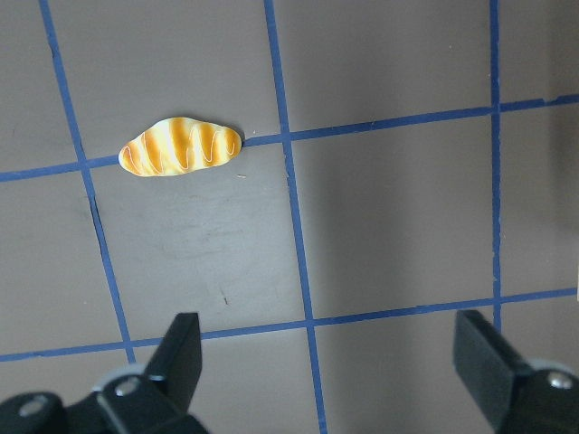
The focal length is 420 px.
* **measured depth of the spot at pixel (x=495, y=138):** 48.8cm
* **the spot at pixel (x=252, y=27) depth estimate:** 45.7cm
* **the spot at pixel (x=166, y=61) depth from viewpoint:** 46.5cm
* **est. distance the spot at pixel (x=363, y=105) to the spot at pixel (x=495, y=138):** 15.8cm
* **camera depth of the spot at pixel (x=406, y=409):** 58.1cm
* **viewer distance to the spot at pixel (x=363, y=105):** 47.8cm
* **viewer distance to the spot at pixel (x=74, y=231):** 51.5cm
